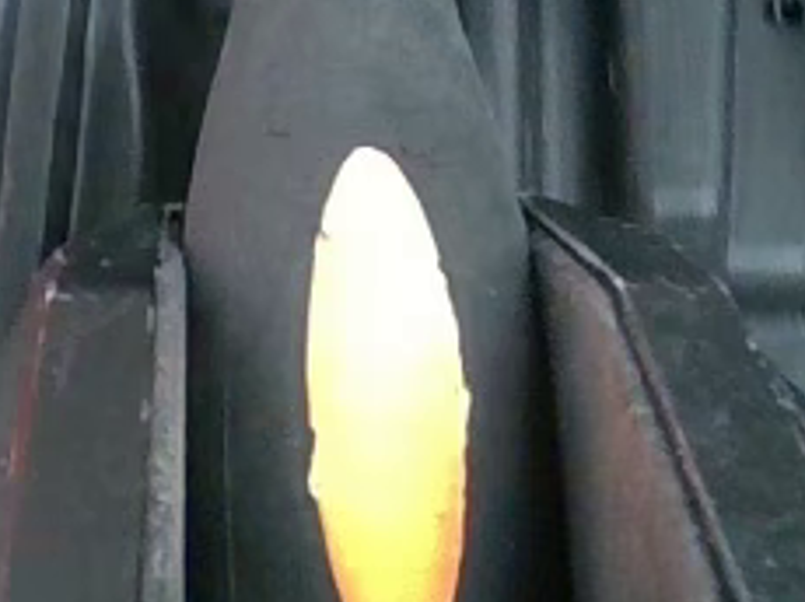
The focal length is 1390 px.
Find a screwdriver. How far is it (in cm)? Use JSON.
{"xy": [369, 351], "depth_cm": 7.8}
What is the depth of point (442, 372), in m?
0.078
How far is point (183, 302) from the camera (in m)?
0.081
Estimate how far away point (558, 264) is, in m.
0.081
